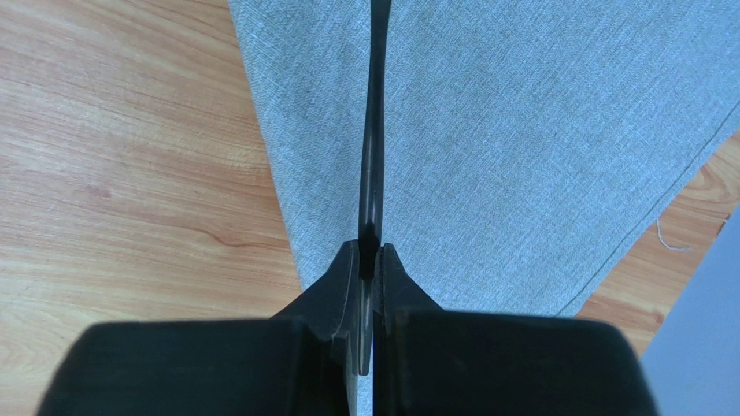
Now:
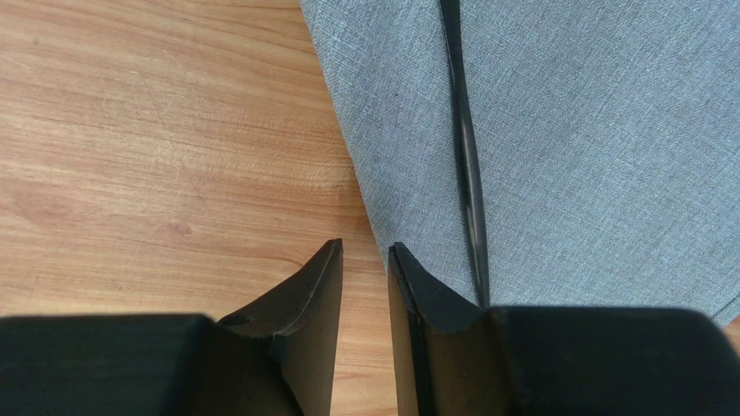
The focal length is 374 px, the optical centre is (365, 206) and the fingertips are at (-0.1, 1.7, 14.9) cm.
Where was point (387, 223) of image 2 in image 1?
[290, 203]
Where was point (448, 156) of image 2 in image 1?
[353, 153]
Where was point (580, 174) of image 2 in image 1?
[459, 179]
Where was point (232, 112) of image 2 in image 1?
[163, 90]
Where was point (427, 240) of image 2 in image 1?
[331, 228]
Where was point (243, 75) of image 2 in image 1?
[177, 58]
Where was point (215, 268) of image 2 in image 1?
[131, 233]
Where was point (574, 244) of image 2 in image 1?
[453, 239]
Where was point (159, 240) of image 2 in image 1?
[75, 200]
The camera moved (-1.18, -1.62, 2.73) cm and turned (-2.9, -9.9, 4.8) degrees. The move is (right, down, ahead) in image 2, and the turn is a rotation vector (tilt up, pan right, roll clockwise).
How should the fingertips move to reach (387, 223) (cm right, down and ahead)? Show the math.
Match in image 1: (290, 203)
Lens distortion: small
With the camera's turn undone = (290, 203) rotated by (2.9, 9.9, -4.8) degrees = (355, 188)
Shift in y = 188 - 223 = -35 px
Pixels from centre = 188 - 206 = -18 px
Depth = (focal length * move down - pixels from centre * move ahead) / shift = (374 * (-1.62) - (-18) * 2.73) / (-35) = (-605.88 - (-49.14)) / (-35) = -556.74 / (-35) = 15.9 cm
Right of the camera = (x - centre x) * depth / focal length = (387 - 365) * 15.9 / 374 = 0.9 cm
Down from the camera = (y - centre y) * depth / focal length = (223 - 206) * 15.9 / 374 = 0.7 cm
From the fingertips = (right, down, depth) - fingertips = (0.9, 0.7, 15.9) - (-0.1, 1.7, 14.9) = (1.0, -1.0, 1.0) cm
Between the fingers? maybe
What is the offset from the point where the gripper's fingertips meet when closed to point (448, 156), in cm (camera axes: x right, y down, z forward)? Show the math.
Match in image 1: (353, 153)
Lens distortion: small
With the camera's turn undone = (353, 153) rotated by (2.9, 9.9, -4.8) degrees = (413, 131)
Shift in x = 413 - 448 = -35 px
Pixels from centre = 413 - 365 = 48 px
Depth = (focal length * move right - pixels from centre * move ahead) / shift = (374 * (-1.18) - 48 * 2.73) / (-35) = (-441.32 - 131.04) / (-35) = -572.36 / (-35) = 16.4 cm
Right of the camera = (x - centre x) * depth / focal length = (448 - 365) * 16.4 / 374 = 3.6 cm
Down from the camera = (y - centre y) * depth / focal length = (156 - 206) * 16.4 / 374 = -2.2 cm
From the fingertips = (right, down, depth) - fingertips = (3.6, -2.2, 16.4) - (-0.1, 1.7, 14.9) = (3.7, -3.9, 1.5) cm
Between the fingers? no
